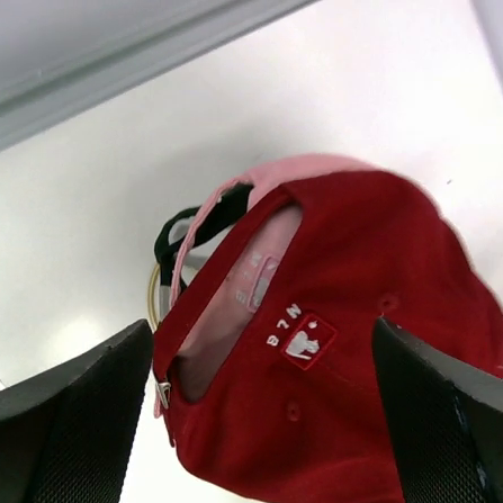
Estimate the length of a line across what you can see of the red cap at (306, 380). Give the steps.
True span ≈ 17.8 cm
Opposite edges: (223, 487), (437, 212)
Span in the image = √((437 - 223)² + (487 - 212)²) = 348 px
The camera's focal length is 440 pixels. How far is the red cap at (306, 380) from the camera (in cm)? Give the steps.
Depth = focal length × true span / span in the image = 440 × 17.8 / 348 = 22.5 cm
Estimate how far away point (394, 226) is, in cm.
23.2
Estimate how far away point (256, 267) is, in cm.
21.6
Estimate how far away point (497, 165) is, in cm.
60.9
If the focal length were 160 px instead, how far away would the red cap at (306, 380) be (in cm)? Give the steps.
Depth = focal length × true span / span in the image = 160 × 17.8 / 348 = 8.2 cm
